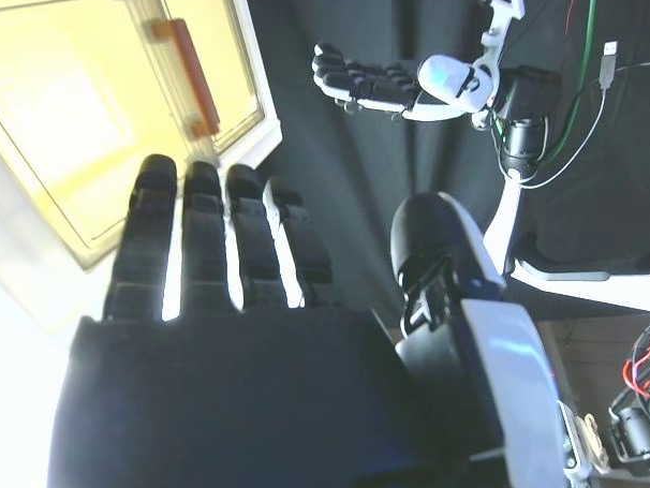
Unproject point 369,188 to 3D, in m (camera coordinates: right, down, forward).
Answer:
(0.112, -0.139, 0.872)

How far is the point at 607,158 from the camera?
76.8 centimetres

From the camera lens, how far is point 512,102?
388 mm

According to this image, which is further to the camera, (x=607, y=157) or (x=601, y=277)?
(x=607, y=157)

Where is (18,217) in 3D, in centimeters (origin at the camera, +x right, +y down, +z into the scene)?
(-10.7, -1.0, 11.4)

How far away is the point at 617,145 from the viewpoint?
2.467 feet

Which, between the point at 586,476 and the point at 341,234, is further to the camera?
the point at 341,234

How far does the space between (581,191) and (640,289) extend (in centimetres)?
53.2

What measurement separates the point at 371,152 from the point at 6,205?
0.77 m

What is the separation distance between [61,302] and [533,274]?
1.913 ft

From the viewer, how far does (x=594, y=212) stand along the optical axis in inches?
32.88

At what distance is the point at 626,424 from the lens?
0.988 feet

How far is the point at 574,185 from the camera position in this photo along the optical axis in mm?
805

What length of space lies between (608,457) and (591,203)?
714 mm

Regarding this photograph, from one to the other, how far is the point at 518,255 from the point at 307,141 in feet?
1.69

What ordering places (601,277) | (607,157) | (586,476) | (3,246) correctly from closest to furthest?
(3,246) < (586,476) < (601,277) < (607,157)

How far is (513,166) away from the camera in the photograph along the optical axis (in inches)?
18.52

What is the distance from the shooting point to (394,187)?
2.830 ft

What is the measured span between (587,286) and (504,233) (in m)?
0.15

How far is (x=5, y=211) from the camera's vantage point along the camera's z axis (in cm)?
11.1

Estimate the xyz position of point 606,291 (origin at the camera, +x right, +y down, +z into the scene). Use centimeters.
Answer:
(36.1, 6.0, 41.9)

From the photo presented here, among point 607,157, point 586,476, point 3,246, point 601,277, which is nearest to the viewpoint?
point 3,246

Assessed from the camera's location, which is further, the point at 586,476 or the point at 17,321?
the point at 586,476
